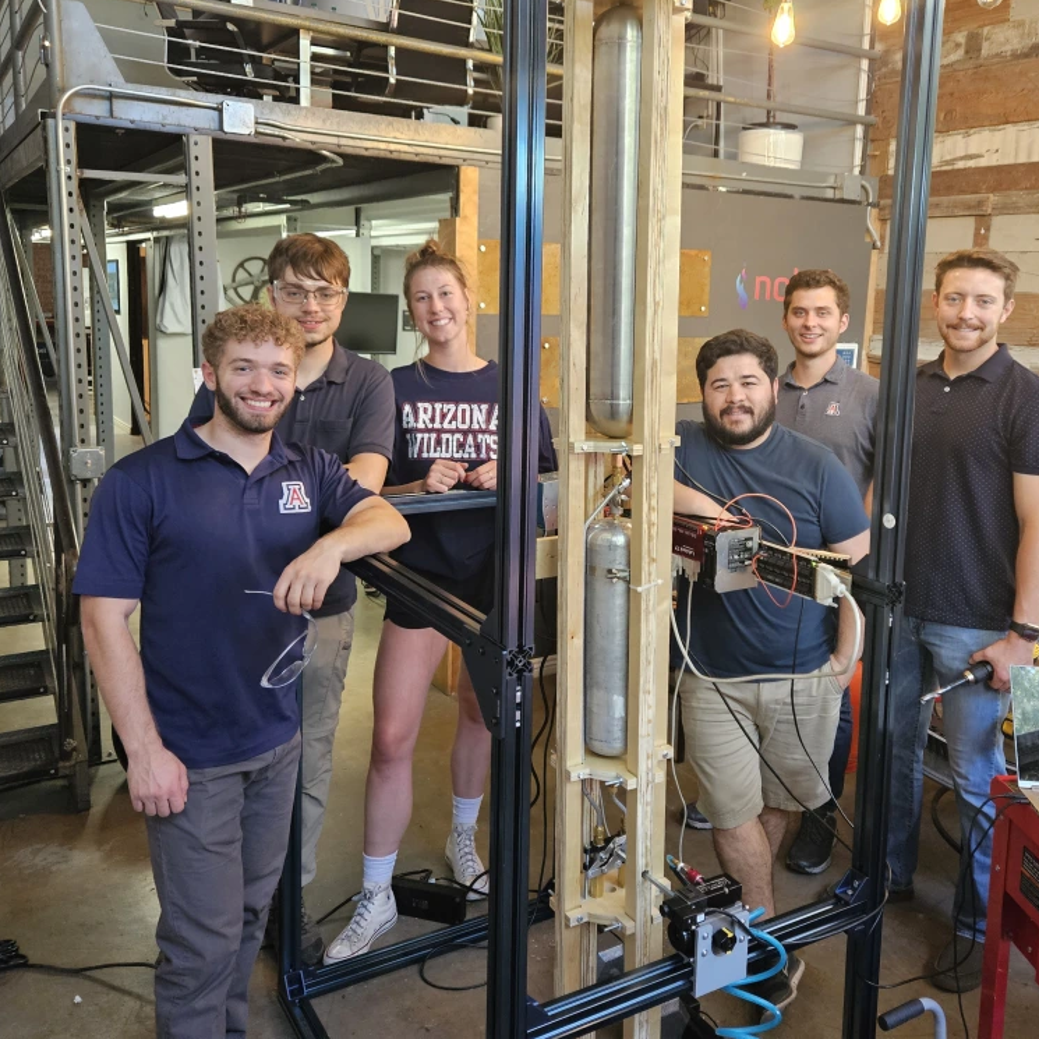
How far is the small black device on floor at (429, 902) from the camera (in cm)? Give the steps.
Edge pixels: (391, 887), (467, 902)
Physical size: about 20.6 cm
Apparent size = sqrt((467 - 391)^2 + (902 - 887)^2) = 77 px
Focal length: about 970 px
Distance from the camera = focal length * physical size / apparent size = 970 * 20.6 / 77 = 259.5 cm
